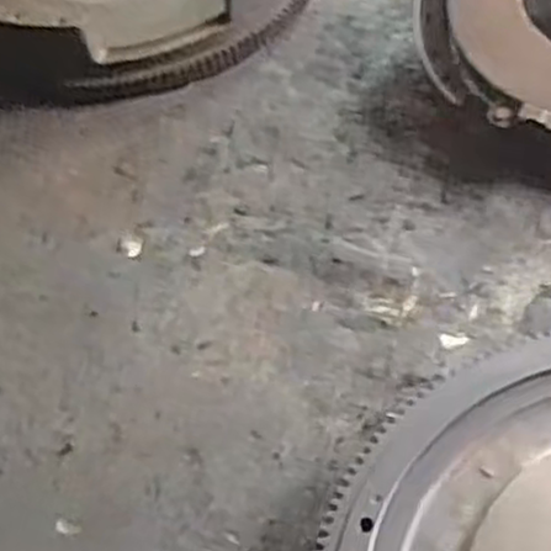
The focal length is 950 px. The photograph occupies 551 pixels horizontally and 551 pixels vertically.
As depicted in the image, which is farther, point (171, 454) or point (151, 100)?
point (151, 100)

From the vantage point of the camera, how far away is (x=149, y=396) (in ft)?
2.814

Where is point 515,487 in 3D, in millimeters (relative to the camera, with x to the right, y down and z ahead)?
(169, 149, 651)

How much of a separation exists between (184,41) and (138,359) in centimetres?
44.9

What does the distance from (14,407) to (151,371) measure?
0.126 meters

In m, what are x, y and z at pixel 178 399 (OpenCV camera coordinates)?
(-0.086, 0.111, 0.850)

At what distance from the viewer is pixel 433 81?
1.063 m

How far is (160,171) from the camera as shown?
106.6 cm

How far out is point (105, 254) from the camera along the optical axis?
39.05 inches

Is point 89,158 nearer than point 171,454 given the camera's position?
No

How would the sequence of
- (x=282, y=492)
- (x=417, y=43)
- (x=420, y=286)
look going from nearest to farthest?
(x=282, y=492), (x=420, y=286), (x=417, y=43)

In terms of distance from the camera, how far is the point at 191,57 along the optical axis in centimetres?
116.4

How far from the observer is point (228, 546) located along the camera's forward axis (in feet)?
2.422

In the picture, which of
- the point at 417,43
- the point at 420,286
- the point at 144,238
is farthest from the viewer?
the point at 417,43

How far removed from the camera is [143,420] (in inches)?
33.11

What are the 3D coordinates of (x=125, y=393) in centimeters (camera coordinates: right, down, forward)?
(-13.4, 10.7, 86.4)

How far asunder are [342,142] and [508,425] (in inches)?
17.28

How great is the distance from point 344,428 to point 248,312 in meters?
0.165

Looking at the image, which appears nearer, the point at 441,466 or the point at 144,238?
the point at 441,466

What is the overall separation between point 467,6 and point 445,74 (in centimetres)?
9.1

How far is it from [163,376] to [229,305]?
0.097 metres

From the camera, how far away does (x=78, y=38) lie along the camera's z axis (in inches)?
44.60

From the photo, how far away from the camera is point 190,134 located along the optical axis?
3.621 feet
